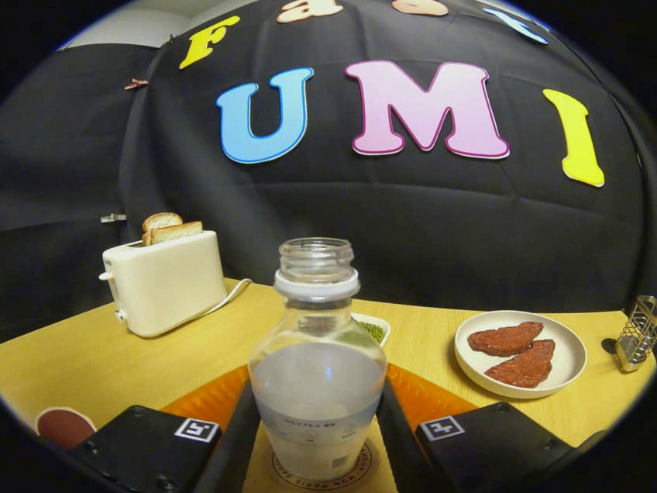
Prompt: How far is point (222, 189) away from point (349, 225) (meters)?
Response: ~0.385 m

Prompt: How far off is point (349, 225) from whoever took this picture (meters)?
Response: ~0.555 m

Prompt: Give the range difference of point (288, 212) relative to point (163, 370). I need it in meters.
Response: ~0.362 m

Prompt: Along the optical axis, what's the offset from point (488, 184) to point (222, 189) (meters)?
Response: ~0.224 m

